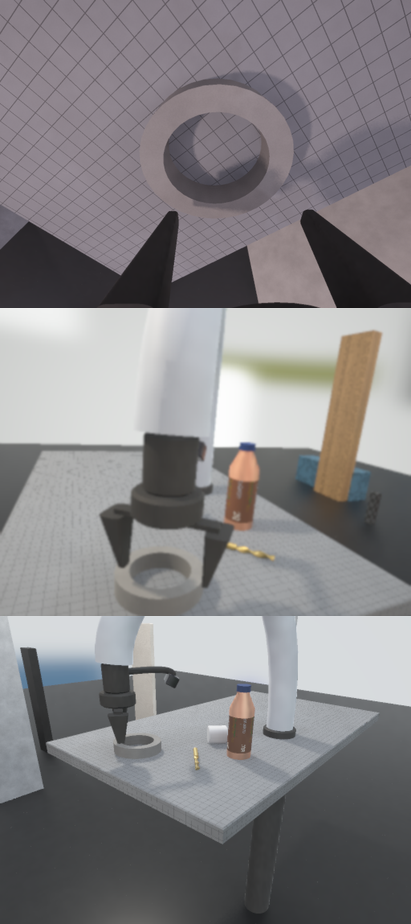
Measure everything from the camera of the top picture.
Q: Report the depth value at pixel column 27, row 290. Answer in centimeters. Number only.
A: 145.2
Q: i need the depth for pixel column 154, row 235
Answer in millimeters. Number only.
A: 118
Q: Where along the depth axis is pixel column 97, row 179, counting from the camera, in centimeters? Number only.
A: 18.1
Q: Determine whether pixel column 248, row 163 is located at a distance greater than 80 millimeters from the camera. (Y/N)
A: Y.
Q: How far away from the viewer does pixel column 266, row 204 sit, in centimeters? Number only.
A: 19.5
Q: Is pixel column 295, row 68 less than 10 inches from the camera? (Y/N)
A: Y.
